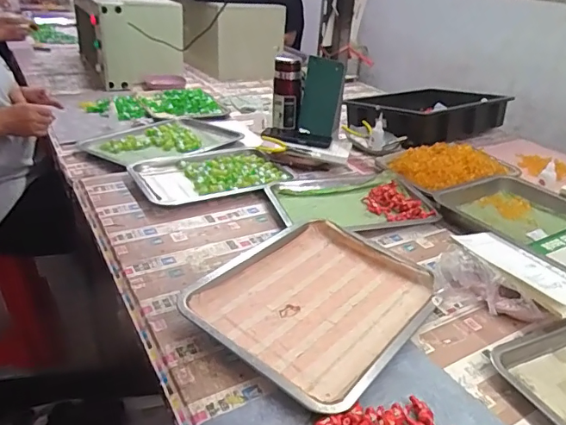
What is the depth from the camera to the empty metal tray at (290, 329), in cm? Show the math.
Edge pixels: (202, 277), (361, 396)
True size across the line of sight: about 27.6 cm
Size in pixels = sqrt((361 - 202)^2 + (396 - 277)^2) = 199 px
Focal length: about 480 px
Depth = focal length * true size / size in pixels = 480 * 27.6 / 199 = 66.6 cm
